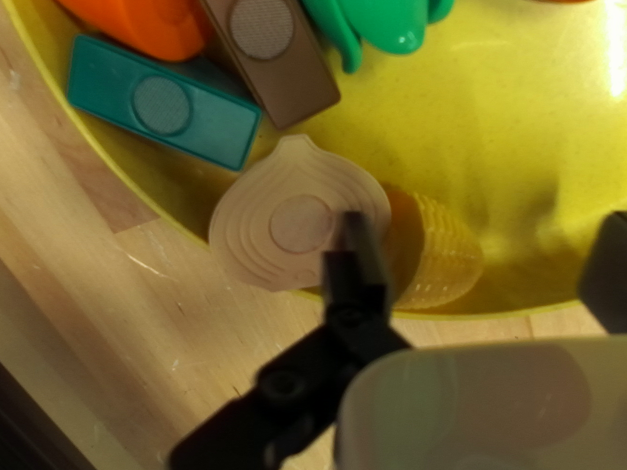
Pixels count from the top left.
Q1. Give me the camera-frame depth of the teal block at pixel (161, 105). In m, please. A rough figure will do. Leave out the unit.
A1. 0.13

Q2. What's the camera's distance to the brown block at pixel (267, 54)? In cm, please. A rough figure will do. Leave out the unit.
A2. 12

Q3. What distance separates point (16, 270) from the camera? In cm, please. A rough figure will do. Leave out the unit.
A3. 20

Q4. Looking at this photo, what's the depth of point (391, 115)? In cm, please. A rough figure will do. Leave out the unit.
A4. 16

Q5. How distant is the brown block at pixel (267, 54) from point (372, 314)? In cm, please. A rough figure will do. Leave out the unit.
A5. 7

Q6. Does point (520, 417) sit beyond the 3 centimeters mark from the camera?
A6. yes

